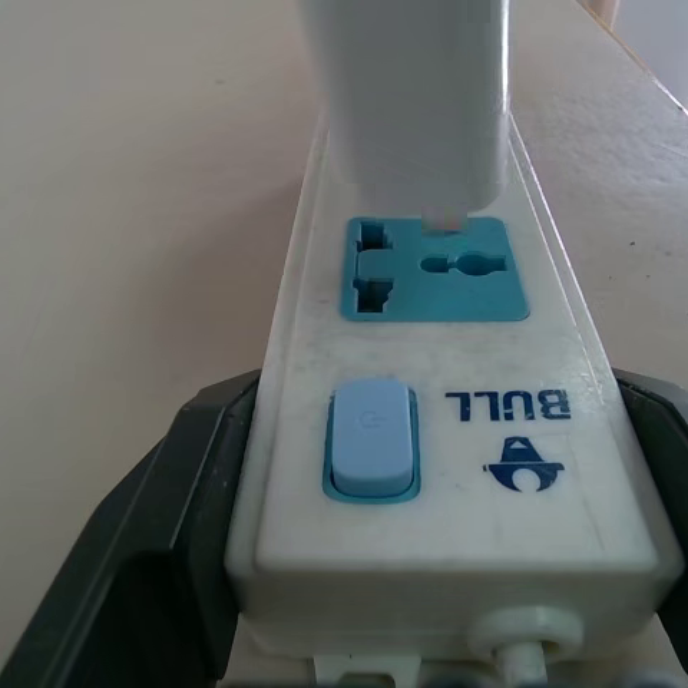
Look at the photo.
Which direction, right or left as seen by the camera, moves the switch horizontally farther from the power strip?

Left.

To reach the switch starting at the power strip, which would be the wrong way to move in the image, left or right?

Right.

